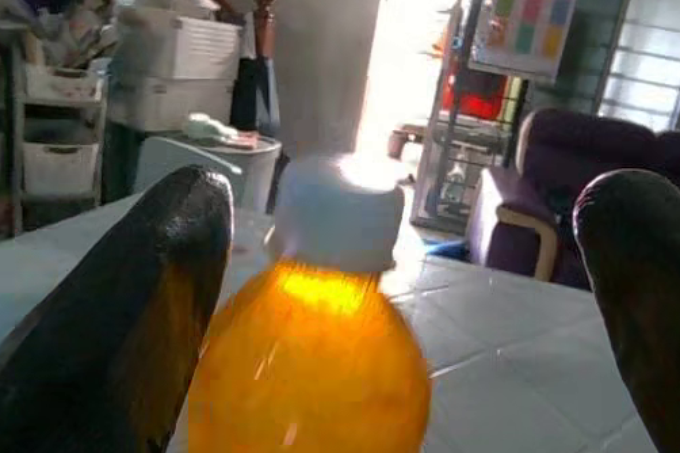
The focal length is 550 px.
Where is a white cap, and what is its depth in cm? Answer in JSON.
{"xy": [339, 210], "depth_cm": 9.6}
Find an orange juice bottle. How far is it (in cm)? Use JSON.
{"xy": [309, 400], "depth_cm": 9.4}
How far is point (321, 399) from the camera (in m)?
0.094
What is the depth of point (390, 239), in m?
0.102
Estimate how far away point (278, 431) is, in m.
0.094
